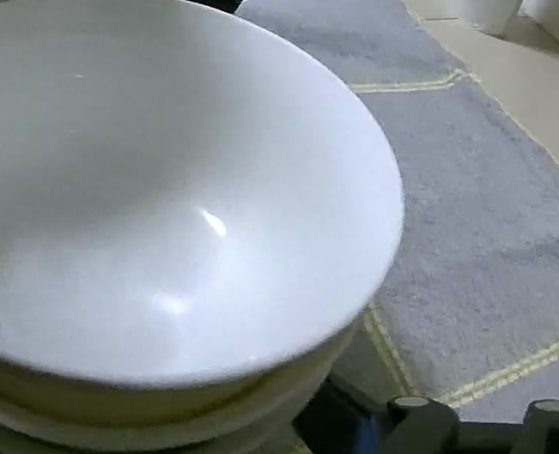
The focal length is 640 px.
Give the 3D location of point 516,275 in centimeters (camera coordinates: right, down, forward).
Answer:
(9.8, 2.0, 24.8)

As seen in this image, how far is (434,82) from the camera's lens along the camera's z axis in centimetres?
32.4

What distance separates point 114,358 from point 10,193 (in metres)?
0.046

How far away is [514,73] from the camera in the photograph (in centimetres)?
36.7

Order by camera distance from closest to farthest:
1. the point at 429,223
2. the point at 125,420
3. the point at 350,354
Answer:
1. the point at 125,420
2. the point at 350,354
3. the point at 429,223

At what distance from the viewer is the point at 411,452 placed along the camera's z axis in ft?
0.283

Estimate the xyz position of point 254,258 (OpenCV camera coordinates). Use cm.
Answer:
(-0.6, 0.7, 14.4)

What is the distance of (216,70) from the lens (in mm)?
150

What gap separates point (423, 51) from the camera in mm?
343

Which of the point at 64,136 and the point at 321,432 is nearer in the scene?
the point at 321,432

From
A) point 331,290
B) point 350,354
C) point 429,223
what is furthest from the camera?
point 429,223

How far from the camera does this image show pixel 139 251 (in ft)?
0.482

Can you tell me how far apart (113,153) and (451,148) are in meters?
0.186

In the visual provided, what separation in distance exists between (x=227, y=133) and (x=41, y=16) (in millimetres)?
52

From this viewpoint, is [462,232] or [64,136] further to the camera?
[462,232]

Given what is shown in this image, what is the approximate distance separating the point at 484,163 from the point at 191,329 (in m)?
0.201

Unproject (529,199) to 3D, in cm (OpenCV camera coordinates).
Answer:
(11.8, -1.2, 28.3)

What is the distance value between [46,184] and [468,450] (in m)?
0.109

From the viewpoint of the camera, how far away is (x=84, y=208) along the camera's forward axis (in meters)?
0.147

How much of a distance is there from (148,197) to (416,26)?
0.261 meters

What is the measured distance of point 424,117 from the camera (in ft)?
0.991

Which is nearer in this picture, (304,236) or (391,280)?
(304,236)

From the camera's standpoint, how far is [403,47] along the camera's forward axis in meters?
0.339
